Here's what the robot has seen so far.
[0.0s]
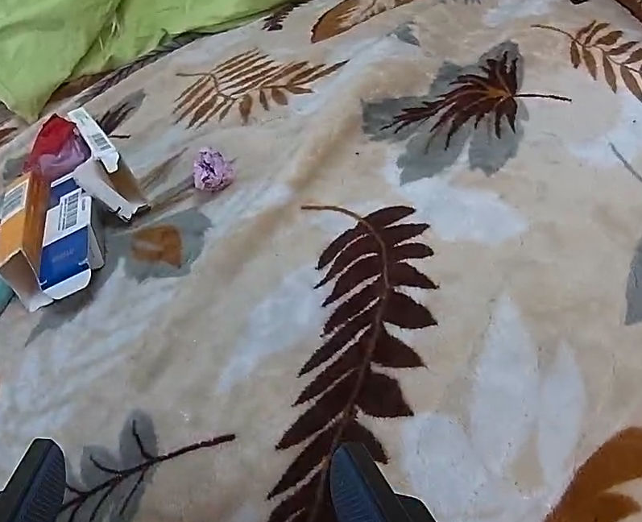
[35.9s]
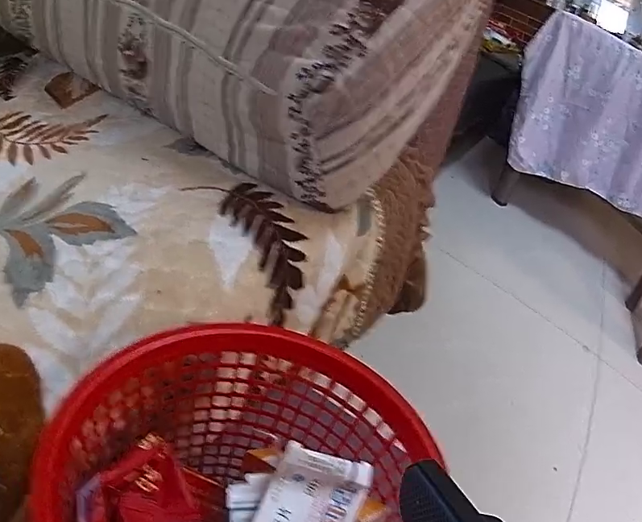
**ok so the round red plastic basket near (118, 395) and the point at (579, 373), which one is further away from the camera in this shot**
the point at (579, 373)

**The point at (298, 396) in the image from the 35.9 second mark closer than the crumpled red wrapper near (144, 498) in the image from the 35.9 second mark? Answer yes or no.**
no

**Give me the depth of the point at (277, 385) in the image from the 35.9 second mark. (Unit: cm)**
30.6 cm

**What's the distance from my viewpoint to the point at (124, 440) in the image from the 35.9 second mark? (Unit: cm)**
25.6 cm

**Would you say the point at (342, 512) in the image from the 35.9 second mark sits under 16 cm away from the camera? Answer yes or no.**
no

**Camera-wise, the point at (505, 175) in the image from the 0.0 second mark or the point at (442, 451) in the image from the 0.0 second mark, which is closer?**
the point at (442, 451) in the image from the 0.0 second mark

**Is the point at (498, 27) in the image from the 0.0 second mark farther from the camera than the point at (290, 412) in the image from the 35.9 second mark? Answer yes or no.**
yes

